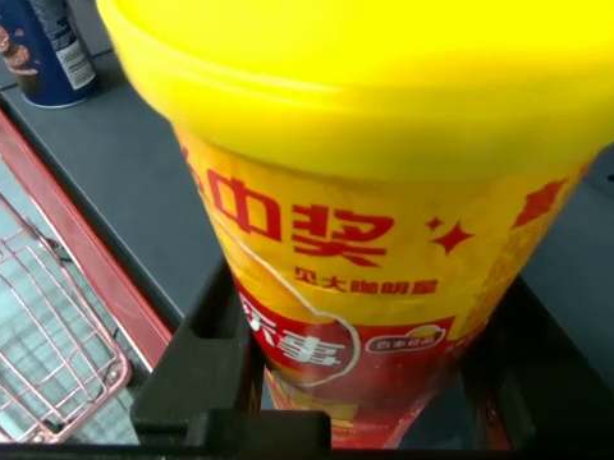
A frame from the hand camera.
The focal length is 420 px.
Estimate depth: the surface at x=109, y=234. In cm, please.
28.7
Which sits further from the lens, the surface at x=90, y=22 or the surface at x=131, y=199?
surface at x=90, y=22
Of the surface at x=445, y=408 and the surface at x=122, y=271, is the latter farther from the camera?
yes
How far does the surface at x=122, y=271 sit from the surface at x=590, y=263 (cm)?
30.2
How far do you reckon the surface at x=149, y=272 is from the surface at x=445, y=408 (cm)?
18.7
